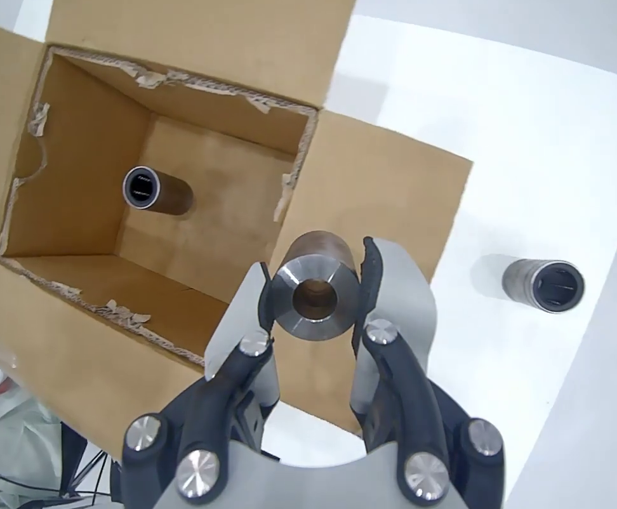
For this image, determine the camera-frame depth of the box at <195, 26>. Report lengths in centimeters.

about 24.7 cm

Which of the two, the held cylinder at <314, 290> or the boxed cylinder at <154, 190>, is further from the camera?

the boxed cylinder

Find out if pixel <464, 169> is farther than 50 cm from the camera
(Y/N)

N

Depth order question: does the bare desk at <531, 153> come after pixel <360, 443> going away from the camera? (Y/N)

N

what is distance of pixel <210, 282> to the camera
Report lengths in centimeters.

about 42.5 cm

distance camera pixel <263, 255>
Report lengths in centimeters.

about 40.6 cm

